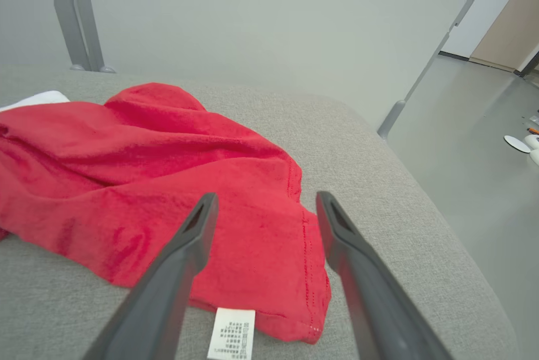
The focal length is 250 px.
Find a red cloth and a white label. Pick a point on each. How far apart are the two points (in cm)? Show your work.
Red cloth: pixel (137, 165), depth ≈ 21.0 cm
White label: pixel (232, 340), depth ≈ 14.4 cm
Difference across the image ≈ 13.8 cm
Depth difference = 21.0 - 14.4 = 6.6 cm
Straight-line distance = √(difference across the image² + depth difference²) = √(13.8² + 6.6²) = 15.3 cm
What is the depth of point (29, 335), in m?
0.146
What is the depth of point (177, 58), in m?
0.642
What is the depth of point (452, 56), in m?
2.824
